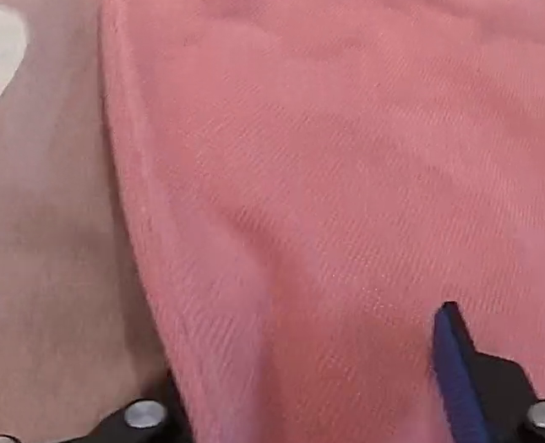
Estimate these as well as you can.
Locate a pink garment with one point. Don't guess: give "skip" if it isn't shown.

400,112

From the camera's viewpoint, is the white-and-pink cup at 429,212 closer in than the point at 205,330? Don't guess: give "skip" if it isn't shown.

skip

How far off is the point at 158,381 from whoever took this picture (inches)? Just the number.

4.2

